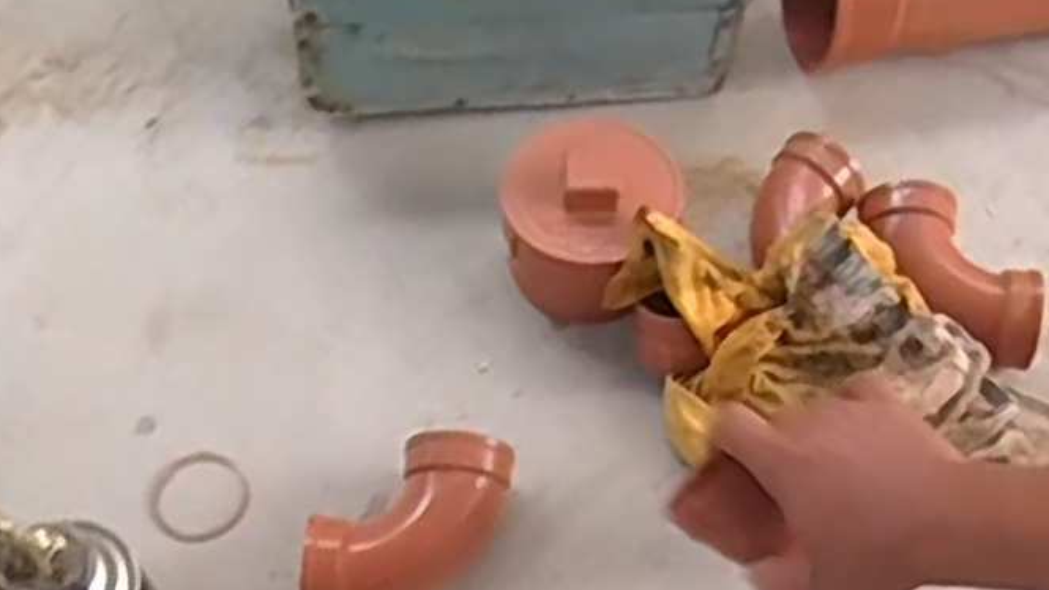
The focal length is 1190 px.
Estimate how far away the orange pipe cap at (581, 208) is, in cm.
75.1
